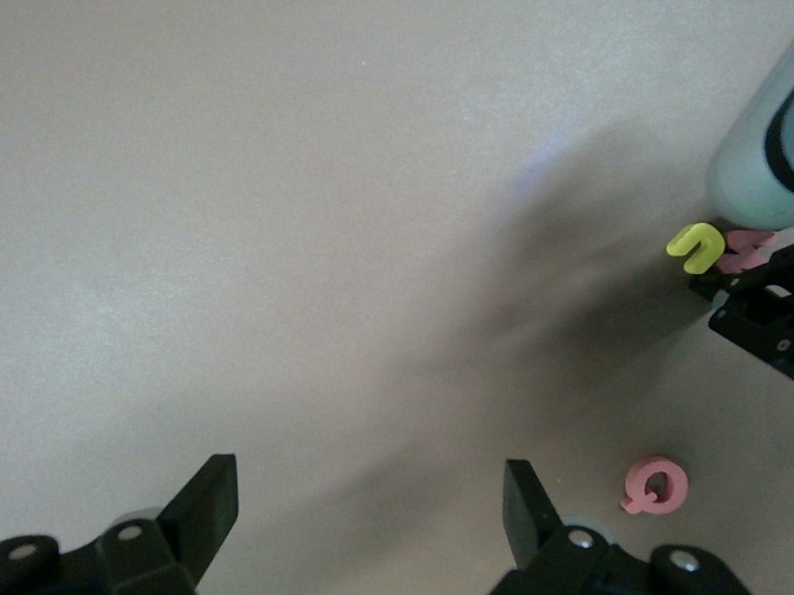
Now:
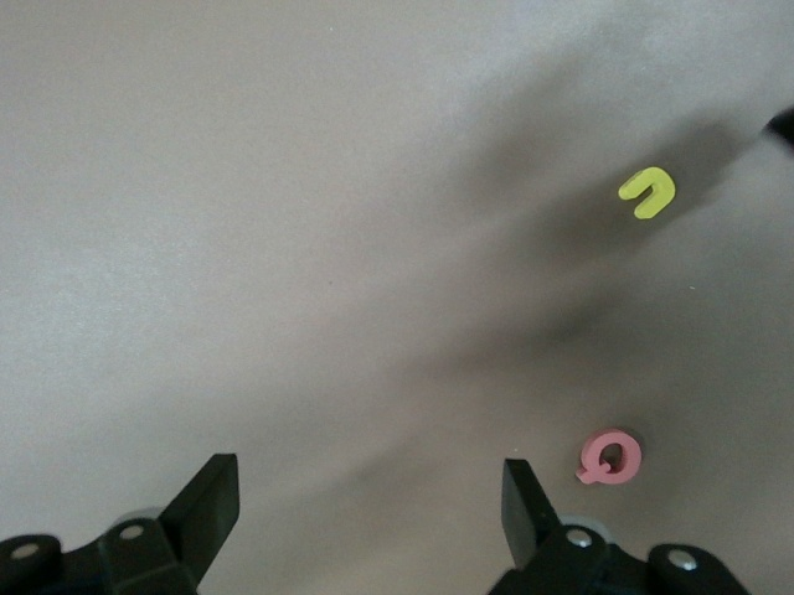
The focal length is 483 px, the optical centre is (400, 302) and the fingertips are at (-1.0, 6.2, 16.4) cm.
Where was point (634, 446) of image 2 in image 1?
[681, 475]
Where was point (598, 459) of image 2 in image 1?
[644, 488]
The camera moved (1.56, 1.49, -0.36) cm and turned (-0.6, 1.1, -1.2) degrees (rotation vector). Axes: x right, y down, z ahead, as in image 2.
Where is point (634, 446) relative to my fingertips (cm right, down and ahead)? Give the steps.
Match in image 1: (681, 475)
Lens distortion: small
Without the rotation = (681, 475) rotated by (0.6, -1.1, 1.2) degrees = (664, 473)
Shift in x = 664 - 634 = 30 px
Pixels from centre = 664 - 400 = 264 px
Depth = (focal length · move right - pixels from centre · move ahead) / shift = (483 · 1.56 - 264 · (-0.36)) / 30 = (753.48 - (-95.04)) / 30 = 848.52 / 30 = 28.3 cm
Right of the camera = (x - centre x) · depth / focal length = (634 - 400) · 28.3 / 483 = 13.7 cm
Down from the camera = (y - centre y) · depth / focal length = (446 - 302) · 28.3 / 483 = 8.4 cm
From the fingertips = (right, down, depth) - fingertips = (13.7, 8.4, 28.3) - (-1.0, 6.2, 16.4) = (14.7, 2.2, 11.9) cm
Between the fingers? no
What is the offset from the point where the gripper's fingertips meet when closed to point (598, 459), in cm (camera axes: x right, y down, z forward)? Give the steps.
Match in image 1: (644, 488)
Lens distortion: small
Without the rotation = (644, 488) rotated by (0.6, -1.1, 1.2) degrees = (628, 485)
Shift in x = 628 - 598 = 30 px
Pixels from centre = 628 - 400 = 228 px
Depth = (focal length · move right - pixels from centre · move ahead) / shift = (483 · 1.56 - 228 · (-0.36)) / 30 = (753.48 - (-82.08)) / 30 = 835.56 / 30 = 27.9 cm
Right of the camera = (x - centre x) · depth / focal length = (598 - 400) · 27.9 / 483 = 11.4 cm
Down from the camera = (y - centre y) · depth / focal length = (459 - 302) · 27.9 / 483 = 9.1 cm
From the fingertips = (right, down, depth) - fingertips = (11.4, 9.1, 27.9) - (-1.0, 6.2, 16.4) = (12.4, 2.9, 11.5) cm
Between the fingers? no
